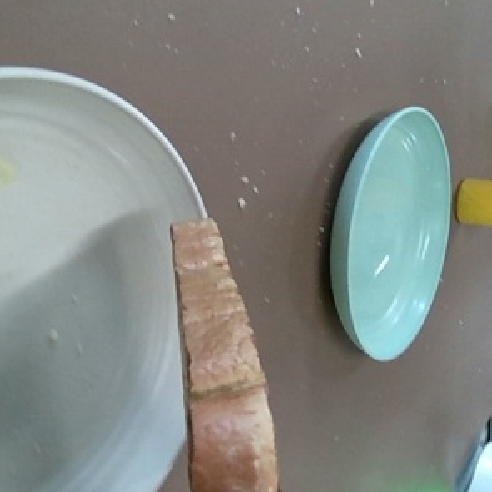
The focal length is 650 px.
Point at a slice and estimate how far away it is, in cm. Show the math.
Location: (225, 392)
Edges: (186, 394), (268, 388)
Span in the image = √((268 - 186)² + (394 - 388)²) = 82 px
True span ≈ 1.7 cm
Distance from the camera = focal length · true span / span in the image = 650 · 1.7 / 82 = 13.5 cm
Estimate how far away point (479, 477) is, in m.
0.923
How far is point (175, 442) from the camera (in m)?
0.326
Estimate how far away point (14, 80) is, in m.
0.220
